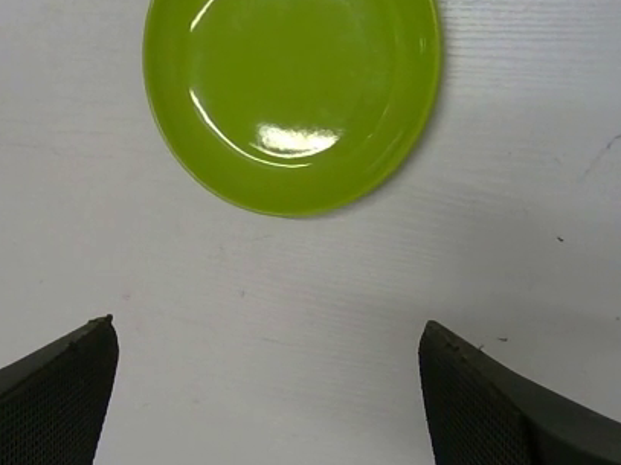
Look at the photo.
Query: The distance from the gripper fingertips to the lime-green plate near <293, 44> is what? No need to be exact.
Result: 19 cm from the fingertips.
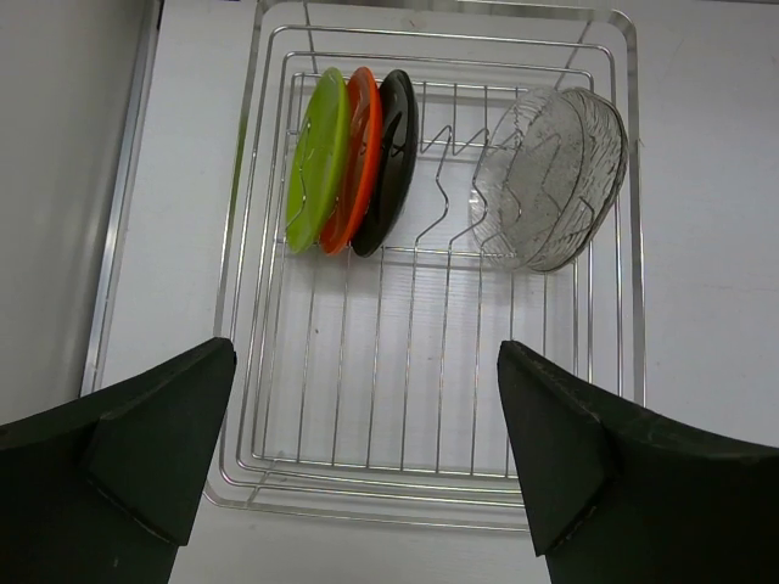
Query: The distance from the gripper fingertips to the red-orange plate near <363, 152> is what? No need to be exact.
Result: 22 cm from the fingertips.
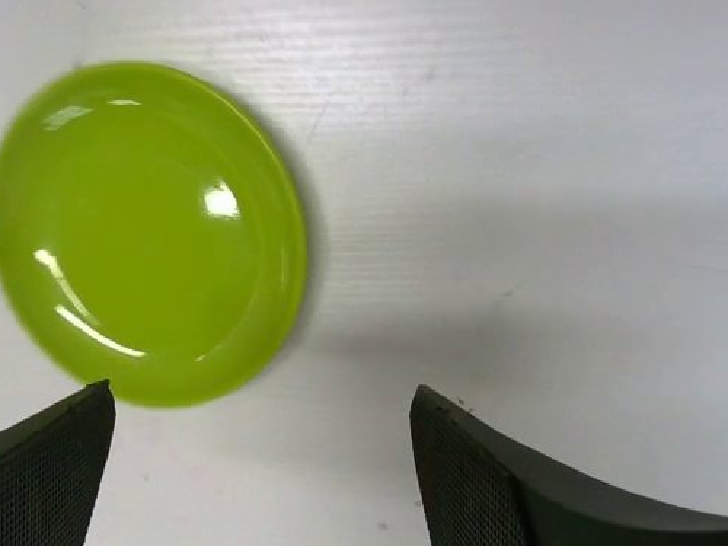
Query: The distance from the gripper fingertips to the lime-green plate near <149, 238> is what? No need to be exact.
Result: 14 cm from the fingertips.
